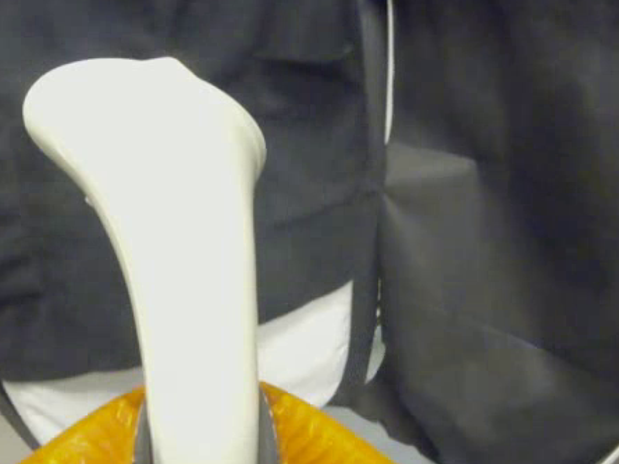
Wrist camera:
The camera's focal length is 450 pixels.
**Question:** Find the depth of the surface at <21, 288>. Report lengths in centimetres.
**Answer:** 24.1 cm

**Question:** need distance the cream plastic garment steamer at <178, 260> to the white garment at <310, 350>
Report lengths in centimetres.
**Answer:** 32.3 cm

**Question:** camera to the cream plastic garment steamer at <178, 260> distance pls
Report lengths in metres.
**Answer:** 0.113 m

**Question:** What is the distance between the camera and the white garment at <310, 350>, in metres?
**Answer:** 0.410 m

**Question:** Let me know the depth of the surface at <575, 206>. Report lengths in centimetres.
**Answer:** 67.7 cm

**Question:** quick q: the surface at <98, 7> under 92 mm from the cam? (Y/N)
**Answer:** N

